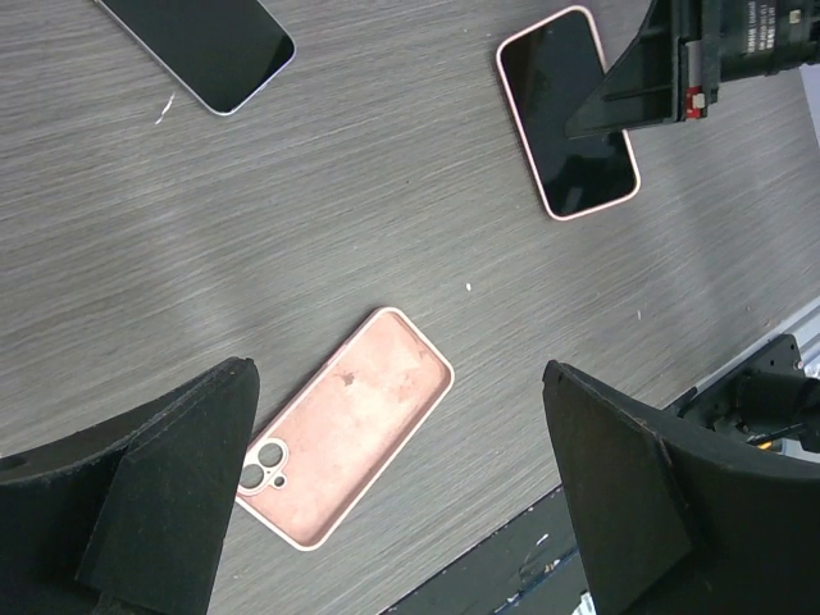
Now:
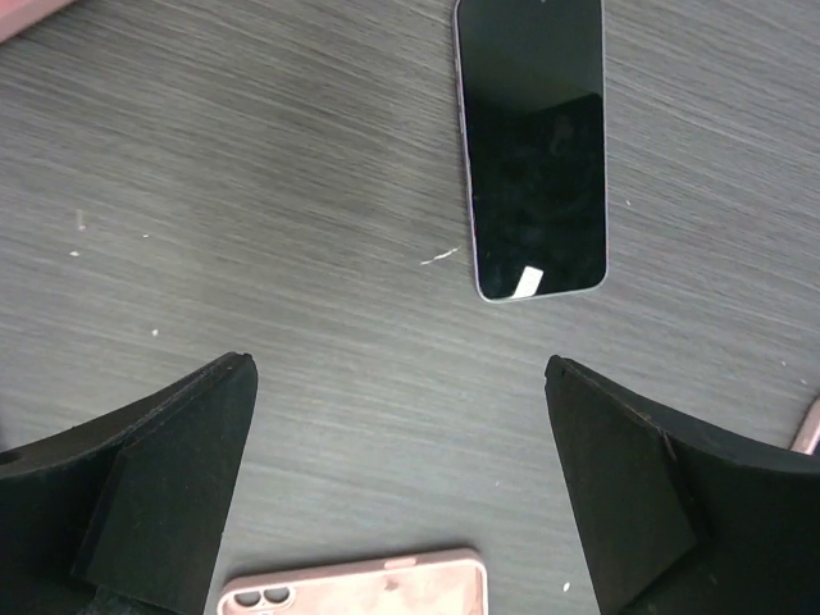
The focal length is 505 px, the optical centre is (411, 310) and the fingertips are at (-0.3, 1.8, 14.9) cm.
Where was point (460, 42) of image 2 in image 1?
out of view
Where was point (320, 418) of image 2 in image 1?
[183, 295]
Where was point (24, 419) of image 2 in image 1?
out of view
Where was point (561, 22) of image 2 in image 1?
out of view
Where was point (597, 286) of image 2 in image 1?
[295, 53]
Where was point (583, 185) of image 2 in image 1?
out of view
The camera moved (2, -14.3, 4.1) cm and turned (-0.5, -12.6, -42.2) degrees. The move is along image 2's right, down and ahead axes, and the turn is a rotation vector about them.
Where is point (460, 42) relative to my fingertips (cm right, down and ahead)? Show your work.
In image 1: out of view, so can't triangulate
Estimated depth ≈ 25.3 cm
Right of the camera = (x − centre x) × depth / focal length = (460 − 411) × 25.3 / 505 = 2.5 cm
Down from the camera = (y − centre y) × depth / focal length = (42 − 310) × 25.3 / 505 = -13.4 cm
From the fingertips = (right, down, depth) − fingertips = (2.5, -13.4, 25.3) − (-0.3, 1.8, 14.9) = (2.8, -15.2, 10.4) cm
Between the fingers? no
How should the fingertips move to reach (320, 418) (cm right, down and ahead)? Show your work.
In image 1: (183, 295)
Lens distortion: small
Corrected for the turn = (183, 295) rotated by (0.5, 12.6, 42.2) degrees = (362, 189)
Parallax in y = 189 − 418 = -229 px
Pixels from centre = 189 − 310 = -121 px
Depth = (focal length × move down − pixels from centre × move ahead) / parallax = (505 × (-14.3) − (-121) × 4.1) / (-229) = (-7221.5 − (-496.1)) / (-229) = -6725.4 / (-229) = 29.4 cm
Right of the camera = (x − centre x) × depth / focal length = (320 − 411) × 29.4 / 505 = -5.3 cm
Down from the camera = (y − centre y) × depth / focal length = (418 − 310) × 29.4 / 505 = 6.3 cm
From the fingertips = (right, down, depth) − fingertips = (-5.3, 6.3, 29.4) − (-0.3, 1.8, 14.9) = (-5.0, 4.5, 14.5) cm
Between the fingers? no
